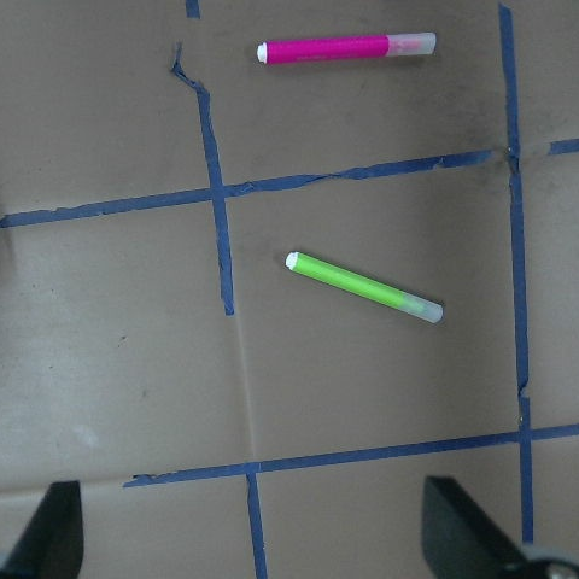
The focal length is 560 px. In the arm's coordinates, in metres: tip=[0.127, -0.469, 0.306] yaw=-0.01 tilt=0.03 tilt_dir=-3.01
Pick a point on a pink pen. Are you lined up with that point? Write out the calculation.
Pink pen: at (348, 48)
Spot straight below the gripper: (233, 323)
Gap right in the image ~ 0.090 m
Gap up in the image ~ 0.214 m
Image right, in the arm's axes = (cos(yaw), sin(yaw)) = (cos(-0.01), sin(-0.01)) = (1.000, -0.010)
Image up, in the arm's axes = (-sin(yaw), cos(yaw)) = (0.010, 1.000)
Move = gap right * image right + gap up * image up = 0.090 * (1.000, -0.010) + 0.214 * (0.010, 1.000) = (0.092, 0.213) m
New position = tip + move = (0.127, -0.469) + (0.092, 0.213) = (0.219, -0.256) m
Length of the move = sqrt(0.092**2 + 0.213**2) = 0.232 m
Lined up (within 0.02 m)? 0.232 >= 0.02, so no
